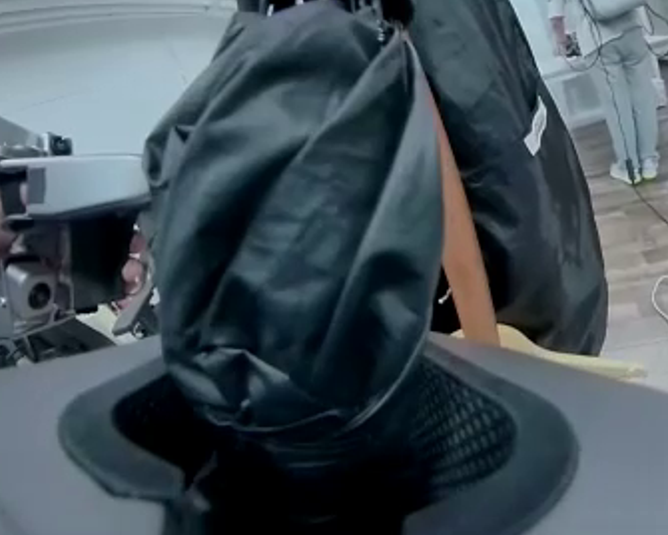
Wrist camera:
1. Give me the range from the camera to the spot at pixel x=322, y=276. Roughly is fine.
Approximately 7 cm.
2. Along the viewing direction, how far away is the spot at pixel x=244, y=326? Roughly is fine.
Approximately 7 cm.
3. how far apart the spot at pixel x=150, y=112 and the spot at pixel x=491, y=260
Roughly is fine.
Approximately 342 cm.
